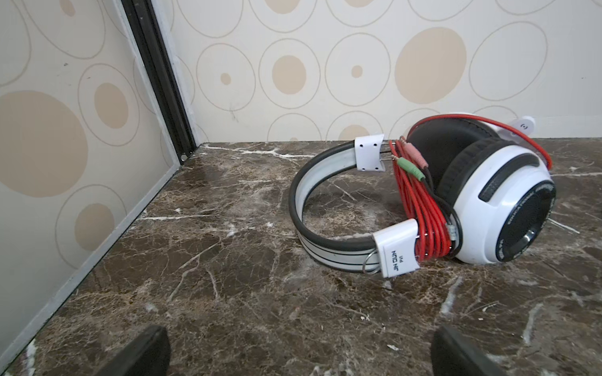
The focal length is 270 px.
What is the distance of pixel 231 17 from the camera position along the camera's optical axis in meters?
0.412

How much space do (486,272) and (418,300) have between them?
0.234ft

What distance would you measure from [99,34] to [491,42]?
54.9cm

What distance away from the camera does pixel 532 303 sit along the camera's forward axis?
212 millimetres

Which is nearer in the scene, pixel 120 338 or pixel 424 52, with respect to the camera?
pixel 120 338

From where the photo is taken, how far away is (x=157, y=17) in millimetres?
421

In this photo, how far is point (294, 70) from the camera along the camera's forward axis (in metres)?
0.443

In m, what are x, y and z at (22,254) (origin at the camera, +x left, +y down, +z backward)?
(0.279, 0.062, -0.269)

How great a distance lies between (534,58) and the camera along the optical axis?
15.63 inches

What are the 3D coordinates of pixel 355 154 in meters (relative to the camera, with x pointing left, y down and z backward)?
(-0.066, -0.038, -0.326)

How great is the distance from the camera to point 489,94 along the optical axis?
430 mm

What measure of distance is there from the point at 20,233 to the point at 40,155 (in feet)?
0.254

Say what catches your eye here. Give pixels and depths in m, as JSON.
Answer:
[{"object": "white headset", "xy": [476, 234], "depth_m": 0.198}]

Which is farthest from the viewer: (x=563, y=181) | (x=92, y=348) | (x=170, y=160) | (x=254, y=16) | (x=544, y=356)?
(x=170, y=160)

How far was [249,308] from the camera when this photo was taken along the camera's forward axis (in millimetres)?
227

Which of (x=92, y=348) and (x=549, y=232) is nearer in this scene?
(x=92, y=348)

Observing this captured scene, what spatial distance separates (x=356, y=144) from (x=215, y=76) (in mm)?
286

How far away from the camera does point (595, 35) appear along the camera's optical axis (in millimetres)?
375
